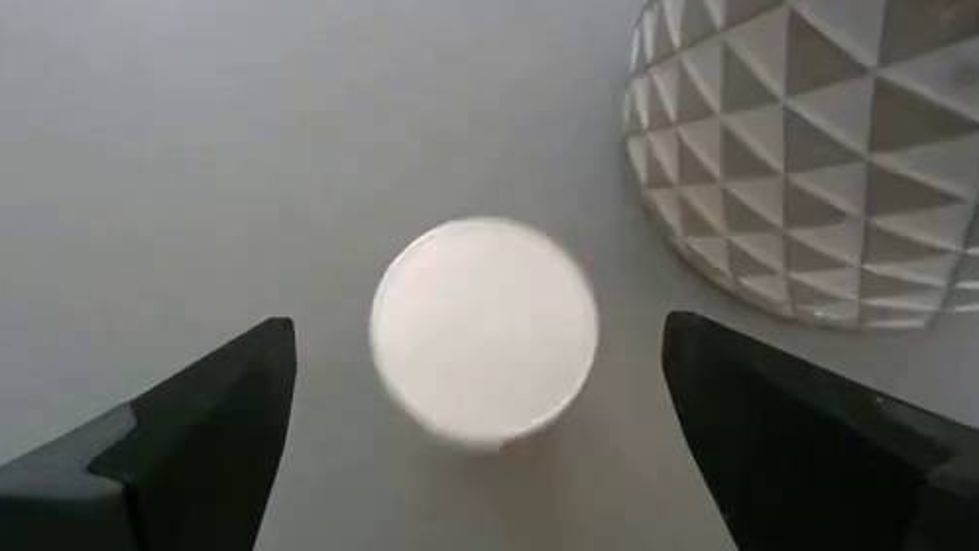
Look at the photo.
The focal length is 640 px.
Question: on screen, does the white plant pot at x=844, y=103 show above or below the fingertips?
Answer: The white plant pot at x=844, y=103 appears above the fingertips in the frame.

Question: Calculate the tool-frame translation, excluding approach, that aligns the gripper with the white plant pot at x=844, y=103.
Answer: Shift 5.5 cm to the right and 4.0 cm up.

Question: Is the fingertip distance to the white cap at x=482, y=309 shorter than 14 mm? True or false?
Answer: False

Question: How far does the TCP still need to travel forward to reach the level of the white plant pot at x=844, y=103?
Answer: The white plant pot at x=844, y=103: 0.7 cm.

